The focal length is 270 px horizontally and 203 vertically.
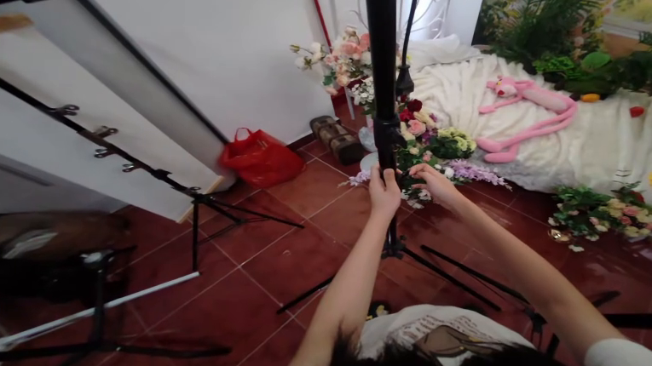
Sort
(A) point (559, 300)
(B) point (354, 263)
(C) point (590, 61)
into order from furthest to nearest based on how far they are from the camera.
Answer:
1. (C) point (590, 61)
2. (B) point (354, 263)
3. (A) point (559, 300)

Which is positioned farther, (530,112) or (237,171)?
(237,171)

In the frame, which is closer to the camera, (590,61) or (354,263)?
(354,263)

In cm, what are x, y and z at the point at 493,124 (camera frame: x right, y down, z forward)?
(109.3, -51.6, 156.1)

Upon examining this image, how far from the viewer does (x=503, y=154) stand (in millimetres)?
1428

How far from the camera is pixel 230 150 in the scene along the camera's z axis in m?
2.012

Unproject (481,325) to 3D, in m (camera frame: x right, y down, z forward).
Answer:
(0.239, 0.299, 0.395)

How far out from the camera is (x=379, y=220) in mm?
454

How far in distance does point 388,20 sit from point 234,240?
6.290ft

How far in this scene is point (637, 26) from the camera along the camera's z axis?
1278mm

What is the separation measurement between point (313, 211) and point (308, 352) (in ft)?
5.101

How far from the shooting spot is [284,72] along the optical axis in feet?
6.035

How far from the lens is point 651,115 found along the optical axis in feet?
4.368

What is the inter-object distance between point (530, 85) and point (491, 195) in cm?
109.6

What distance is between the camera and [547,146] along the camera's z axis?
53.44 inches

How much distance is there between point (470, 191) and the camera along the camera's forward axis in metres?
1.987

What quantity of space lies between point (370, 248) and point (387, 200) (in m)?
0.104

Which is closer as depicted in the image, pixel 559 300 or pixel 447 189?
pixel 559 300

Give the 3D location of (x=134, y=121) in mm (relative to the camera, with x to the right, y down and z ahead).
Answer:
(-622, -283, 1149)

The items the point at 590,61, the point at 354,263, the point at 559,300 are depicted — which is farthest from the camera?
the point at 590,61

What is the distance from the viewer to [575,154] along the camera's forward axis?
1.283m

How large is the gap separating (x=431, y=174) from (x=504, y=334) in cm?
36.7

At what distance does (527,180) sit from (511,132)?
45.0cm
